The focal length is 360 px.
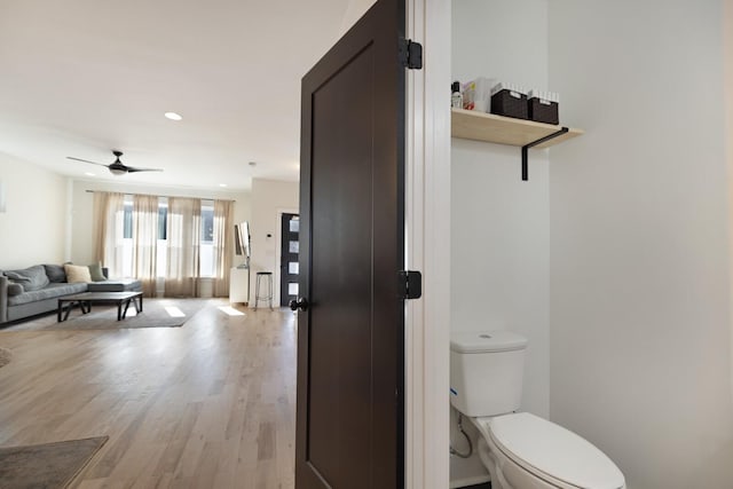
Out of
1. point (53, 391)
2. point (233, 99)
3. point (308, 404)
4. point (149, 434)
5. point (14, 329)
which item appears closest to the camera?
point (308, 404)

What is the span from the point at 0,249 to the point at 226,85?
5.23 metres

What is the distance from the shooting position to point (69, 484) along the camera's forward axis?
164 cm

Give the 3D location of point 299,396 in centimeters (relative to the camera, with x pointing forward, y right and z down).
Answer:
(167, -31, 71)

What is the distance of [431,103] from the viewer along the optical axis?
1090 millimetres

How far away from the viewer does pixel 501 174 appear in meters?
1.79

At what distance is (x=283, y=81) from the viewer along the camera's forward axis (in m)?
3.25

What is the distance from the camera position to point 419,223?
3.46 ft

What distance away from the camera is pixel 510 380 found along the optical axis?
156cm

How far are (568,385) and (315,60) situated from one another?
2844mm

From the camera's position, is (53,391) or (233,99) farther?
(233,99)

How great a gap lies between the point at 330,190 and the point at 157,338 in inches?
164

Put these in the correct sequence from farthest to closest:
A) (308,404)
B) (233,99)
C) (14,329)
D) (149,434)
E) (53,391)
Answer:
1. (14,329)
2. (233,99)
3. (53,391)
4. (149,434)
5. (308,404)

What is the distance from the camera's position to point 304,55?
2826 mm

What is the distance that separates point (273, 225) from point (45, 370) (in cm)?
449

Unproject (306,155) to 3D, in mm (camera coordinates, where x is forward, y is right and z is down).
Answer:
(1710, -288, -429)

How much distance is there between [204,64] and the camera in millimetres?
2938

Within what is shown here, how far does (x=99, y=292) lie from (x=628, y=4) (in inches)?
310

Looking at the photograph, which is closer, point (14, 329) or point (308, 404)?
point (308, 404)

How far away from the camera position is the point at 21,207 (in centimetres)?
608

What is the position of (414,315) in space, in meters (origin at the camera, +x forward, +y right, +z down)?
(1.05, 0.14, 0.21)

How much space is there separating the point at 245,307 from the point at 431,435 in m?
6.68

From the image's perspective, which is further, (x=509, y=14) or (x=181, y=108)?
(x=181, y=108)
